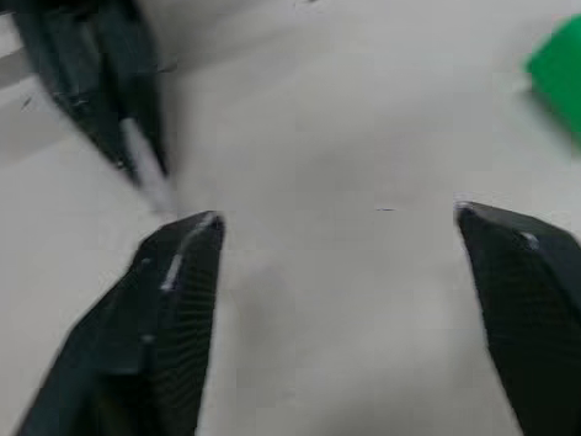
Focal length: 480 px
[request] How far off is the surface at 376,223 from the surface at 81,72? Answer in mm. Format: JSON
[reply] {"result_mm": 92}
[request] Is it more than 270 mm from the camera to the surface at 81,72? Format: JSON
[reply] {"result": false}
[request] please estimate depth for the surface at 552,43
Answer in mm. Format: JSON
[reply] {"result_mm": 142}
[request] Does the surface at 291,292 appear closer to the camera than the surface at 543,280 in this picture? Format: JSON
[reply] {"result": false}
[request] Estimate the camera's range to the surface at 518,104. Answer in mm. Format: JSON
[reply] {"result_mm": 158}
